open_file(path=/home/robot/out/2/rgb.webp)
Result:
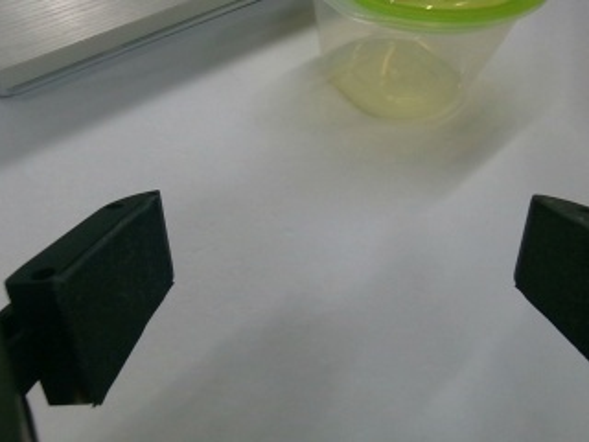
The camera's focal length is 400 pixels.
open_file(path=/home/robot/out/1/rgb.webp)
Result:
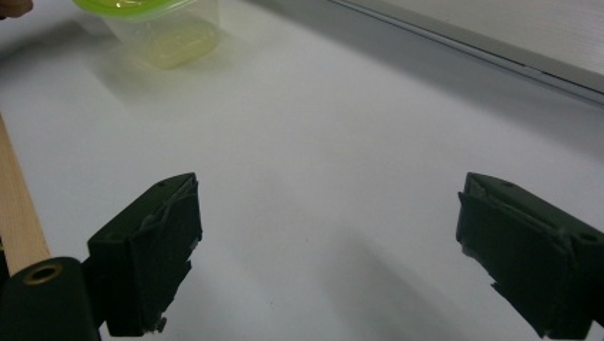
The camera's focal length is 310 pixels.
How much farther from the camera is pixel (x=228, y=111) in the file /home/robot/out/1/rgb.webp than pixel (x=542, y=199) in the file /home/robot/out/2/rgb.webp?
12.7 cm.

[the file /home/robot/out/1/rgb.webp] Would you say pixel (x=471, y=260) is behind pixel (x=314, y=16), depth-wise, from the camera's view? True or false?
False.

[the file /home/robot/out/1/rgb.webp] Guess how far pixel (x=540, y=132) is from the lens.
16.6 cm.

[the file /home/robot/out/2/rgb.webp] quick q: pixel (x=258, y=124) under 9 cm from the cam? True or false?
False.

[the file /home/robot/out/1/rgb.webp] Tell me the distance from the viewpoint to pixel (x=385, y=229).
14.8 cm.

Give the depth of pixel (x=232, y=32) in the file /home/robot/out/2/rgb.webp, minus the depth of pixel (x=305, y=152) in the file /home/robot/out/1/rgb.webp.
5.1 cm.

